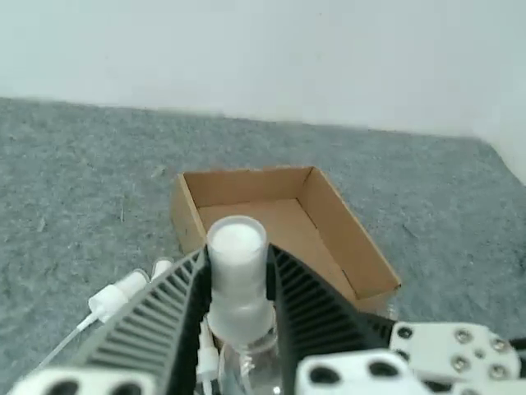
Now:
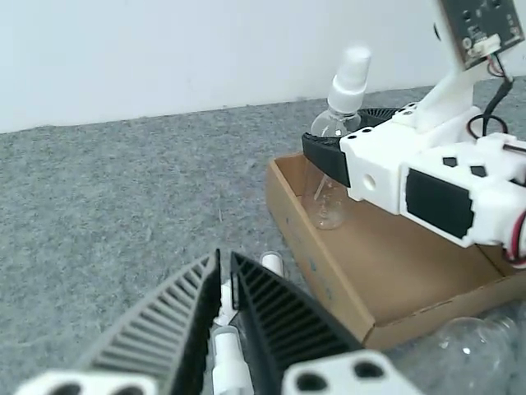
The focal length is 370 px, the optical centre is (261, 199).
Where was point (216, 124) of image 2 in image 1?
[133, 123]
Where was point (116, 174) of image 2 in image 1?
[14, 156]
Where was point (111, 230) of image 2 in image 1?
[0, 214]
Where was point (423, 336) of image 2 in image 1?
hidden
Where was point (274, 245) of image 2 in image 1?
[170, 251]
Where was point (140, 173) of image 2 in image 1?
[42, 160]
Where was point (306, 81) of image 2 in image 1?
[228, 100]
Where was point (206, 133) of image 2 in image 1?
[121, 131]
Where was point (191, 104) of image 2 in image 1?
[110, 98]
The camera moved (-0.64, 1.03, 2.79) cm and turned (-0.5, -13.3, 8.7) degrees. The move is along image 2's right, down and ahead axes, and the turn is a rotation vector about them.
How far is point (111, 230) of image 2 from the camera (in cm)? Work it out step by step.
Match in image 1: (0, 214)
Lens distortion: small
Corrected for the turn = (0, 214) rotated by (0.5, 13.3, -8.7) degrees = (116, 238)
Shift in y = 238 - 230 = 8 px, too small to triangulate
Depth: about 30.4 cm
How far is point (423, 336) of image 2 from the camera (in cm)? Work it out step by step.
Match in image 1: hidden, so can't triangulate
Depth: about 24.9 cm
